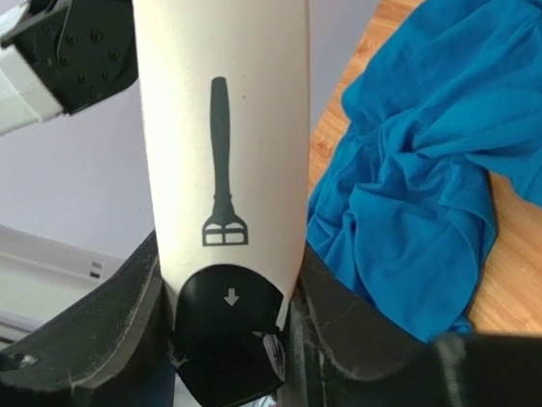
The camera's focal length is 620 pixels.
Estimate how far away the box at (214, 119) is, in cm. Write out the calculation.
Physical size ≈ 2.8 cm
Edge pixels: (143, 121), (310, 118)
Apparent size = sqrt((310 - 143)^2 + (121 - 118)^2) = 167 px
Distance = focal length * physical size / apparent size = 620 * 2.8 / 167 = 10.4 cm
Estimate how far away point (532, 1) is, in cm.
43.7
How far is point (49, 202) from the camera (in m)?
0.812
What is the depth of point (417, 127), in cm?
48.3
